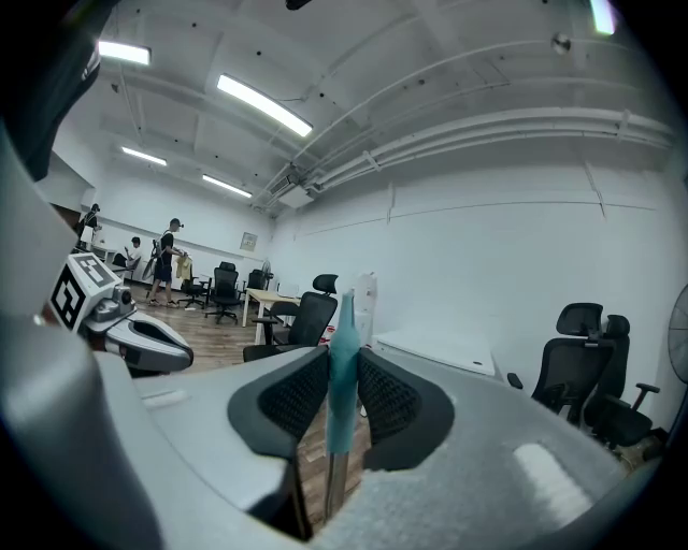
[request] How far back from the broom handle at (344, 323) is point (276, 167) along the optical axis?
[reply] Roughly 2.84 meters.
[request] What distance separates point (246, 186) from the broom handle at (344, 323)?
[reply] Roughly 4.72 meters.
[request] Check: point (461, 248) nearer than 0.68 meters to camera?
[reply] Nope.
